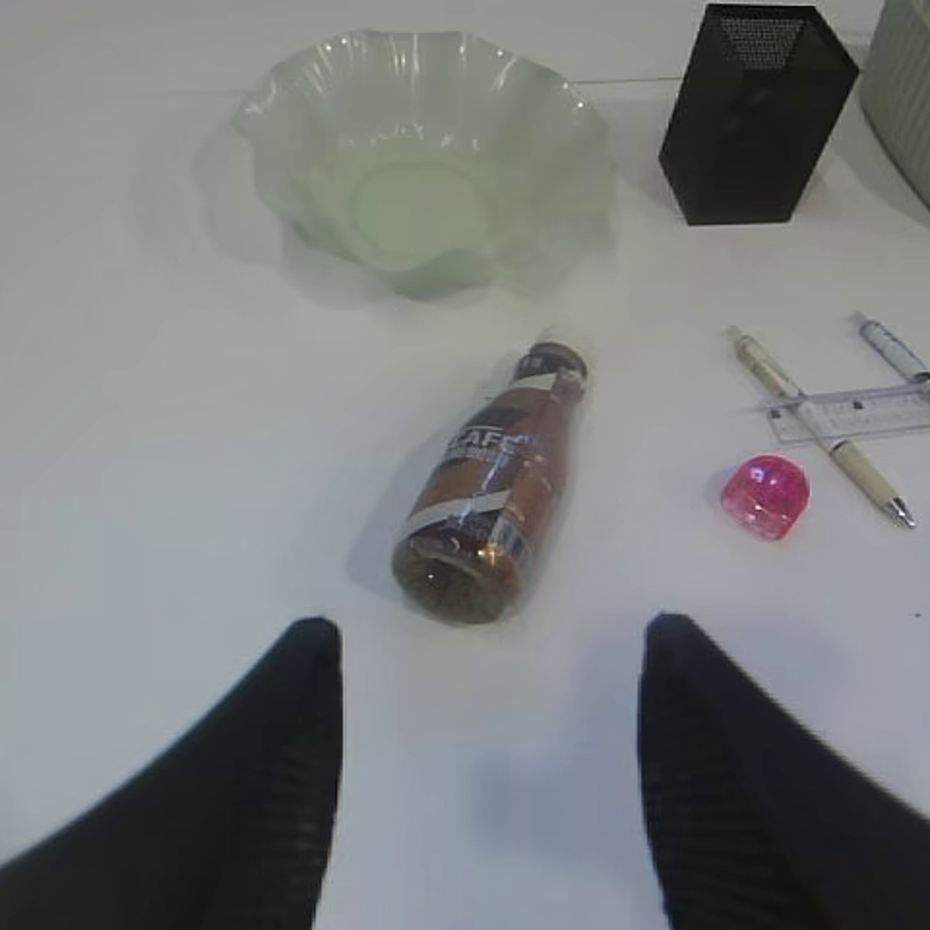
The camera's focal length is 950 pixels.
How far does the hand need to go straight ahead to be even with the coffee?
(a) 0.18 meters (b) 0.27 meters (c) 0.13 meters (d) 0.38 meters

(b)

